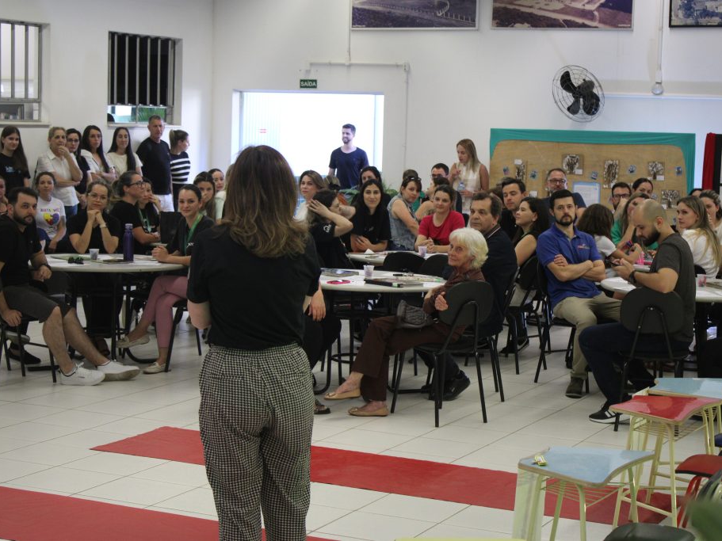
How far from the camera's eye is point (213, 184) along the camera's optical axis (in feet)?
24.6

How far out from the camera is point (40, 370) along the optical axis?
6553mm

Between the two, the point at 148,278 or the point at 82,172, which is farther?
the point at 82,172

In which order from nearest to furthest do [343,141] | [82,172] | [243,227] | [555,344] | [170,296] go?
1. [243,227]
2. [170,296]
3. [555,344]
4. [82,172]
5. [343,141]

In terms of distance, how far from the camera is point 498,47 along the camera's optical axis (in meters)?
12.1

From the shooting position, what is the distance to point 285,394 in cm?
271

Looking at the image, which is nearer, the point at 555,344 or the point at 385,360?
the point at 385,360

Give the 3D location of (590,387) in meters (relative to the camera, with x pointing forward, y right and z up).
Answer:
(6.51, 1.59, -0.82)

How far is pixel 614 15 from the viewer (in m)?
11.5

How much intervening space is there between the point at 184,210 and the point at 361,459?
275 cm

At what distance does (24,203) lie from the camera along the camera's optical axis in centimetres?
609

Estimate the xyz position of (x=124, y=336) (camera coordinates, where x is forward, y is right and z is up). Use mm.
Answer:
(7332, -1834, -511)

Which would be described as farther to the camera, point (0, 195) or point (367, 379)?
point (0, 195)

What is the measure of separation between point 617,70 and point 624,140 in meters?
0.89

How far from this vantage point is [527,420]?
219 inches

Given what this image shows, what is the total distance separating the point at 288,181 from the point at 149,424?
299cm

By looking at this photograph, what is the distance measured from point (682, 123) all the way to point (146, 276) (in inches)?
282

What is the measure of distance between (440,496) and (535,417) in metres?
1.66

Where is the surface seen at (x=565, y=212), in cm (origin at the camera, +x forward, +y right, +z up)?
(633, 138, 39)

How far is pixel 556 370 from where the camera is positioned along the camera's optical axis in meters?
7.08

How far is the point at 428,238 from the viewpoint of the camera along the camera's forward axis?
7.63 metres

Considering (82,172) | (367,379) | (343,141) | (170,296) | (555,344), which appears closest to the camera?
(367,379)

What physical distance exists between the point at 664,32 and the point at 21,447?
9385 millimetres
